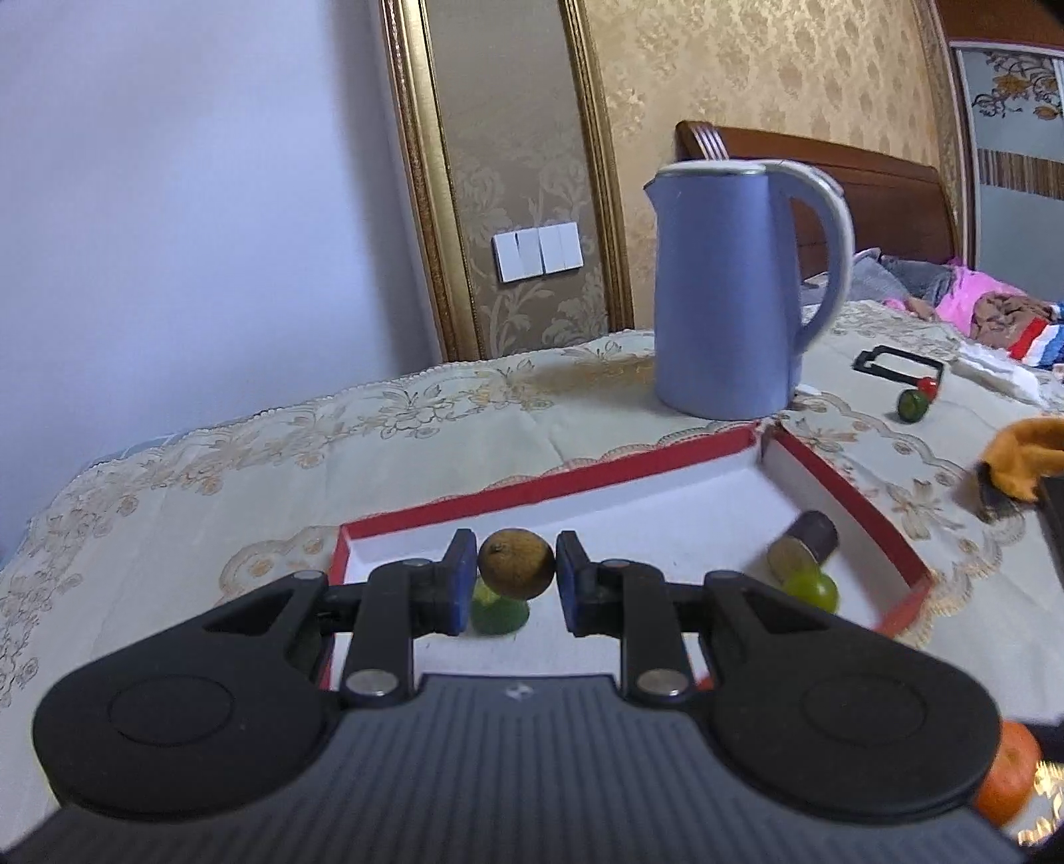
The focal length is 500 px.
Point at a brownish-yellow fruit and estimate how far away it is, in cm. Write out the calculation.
Location: (515, 559)
Opposite edges: (516, 528), (516, 599)
Size in pixels = 599 - 528 = 71 px
True size ≈ 2.1 cm
Distance = focal length * true size / size in pixels = 500 * 2.1 / 71 = 14.8 cm
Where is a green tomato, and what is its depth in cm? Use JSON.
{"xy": [810, 586], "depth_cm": 20.8}
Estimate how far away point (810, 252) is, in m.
1.128
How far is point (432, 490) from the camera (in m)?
0.402
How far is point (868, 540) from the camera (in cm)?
24.0
